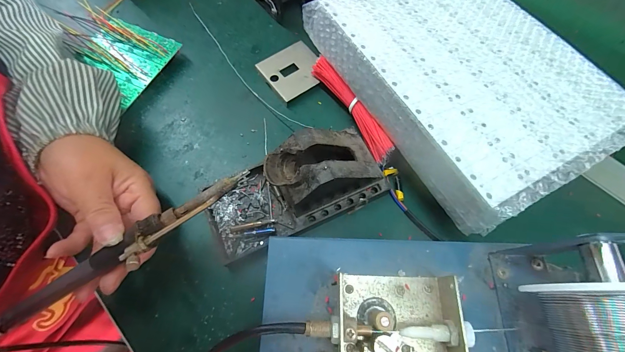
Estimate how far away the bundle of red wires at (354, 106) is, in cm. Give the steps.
Endpoints: (317, 59), (387, 156)
Physical span ≈ 12.1 cm
Span in pixels = √((387 - 317)² + (156 - 59)²) = 120 px
Focal length ≈ 290 px
Depth = focal length × physical span / span in pixels = 290 × 12.1 / 120 = 29.2 cm
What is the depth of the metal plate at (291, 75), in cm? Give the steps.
Endpoints: (269, 85), (316, 56)
Physical span ≈ 6.3 cm
Span in pixels = √((316 - 269)² + (85 - 56)²) = 55 px
Depth = focal length × physical span / span in pixels = 290 × 6.3 / 55 = 33.2 cm
